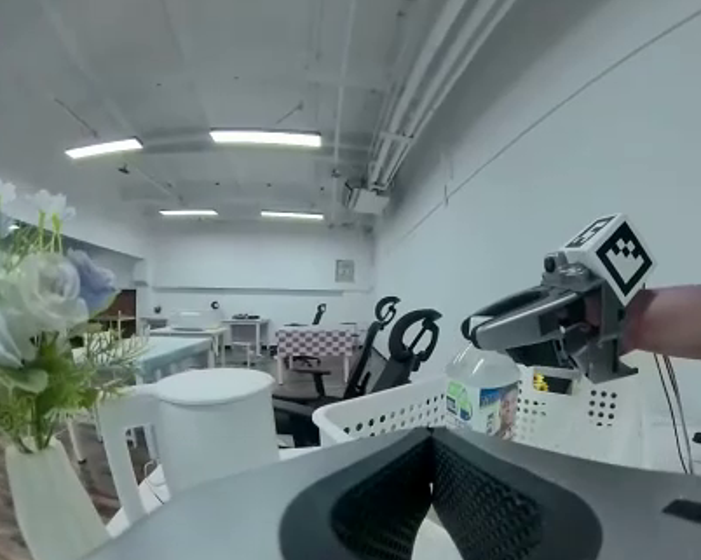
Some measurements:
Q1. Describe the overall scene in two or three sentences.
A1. This is a wide-angle view of a large room with pale walls, ceiling lights, office chairs and several tables in the background. In front are a vase of flowers, a white pitcher and a white basket, with a second gripper bearing a black-and-white marker at a clear plastic bottle. The jaws of the camera's own gripper show at the bottom edge.

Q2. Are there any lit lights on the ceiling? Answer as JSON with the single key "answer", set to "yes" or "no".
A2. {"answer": "yes"}

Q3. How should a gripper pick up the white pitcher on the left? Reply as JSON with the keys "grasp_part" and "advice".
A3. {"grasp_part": "handle", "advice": "Close firmly on the handle, keep the pitcher upright in case it holds liquid, and avoid knocking the flower vase beside it."}

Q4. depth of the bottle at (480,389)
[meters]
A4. 0.20 meters

